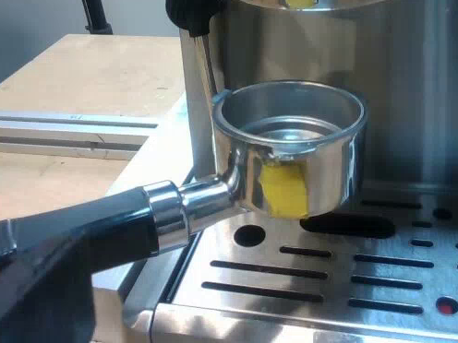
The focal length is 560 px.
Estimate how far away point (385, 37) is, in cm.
31.5
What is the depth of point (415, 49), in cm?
31.4
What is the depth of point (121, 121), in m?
0.524
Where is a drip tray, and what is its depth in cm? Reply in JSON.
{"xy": [334, 278], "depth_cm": 30.0}
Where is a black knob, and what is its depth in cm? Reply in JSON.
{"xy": [192, 6], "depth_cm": 31.8}
